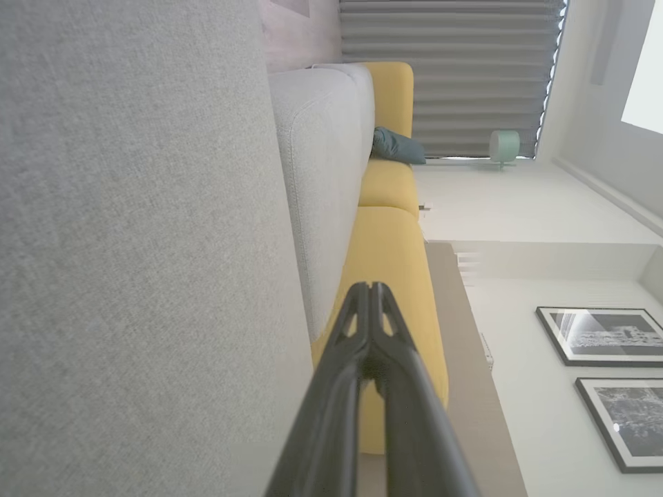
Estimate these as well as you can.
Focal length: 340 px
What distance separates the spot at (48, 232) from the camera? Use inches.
It's 5.3 in away.

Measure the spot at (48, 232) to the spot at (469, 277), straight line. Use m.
About 2.228 m.

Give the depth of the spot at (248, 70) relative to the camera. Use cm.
About 32.1 cm from the camera.

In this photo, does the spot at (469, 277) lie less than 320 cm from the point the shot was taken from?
yes

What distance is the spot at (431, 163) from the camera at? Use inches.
Close to 138.9 in.

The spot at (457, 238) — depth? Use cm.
Somewhere near 204.5 cm.

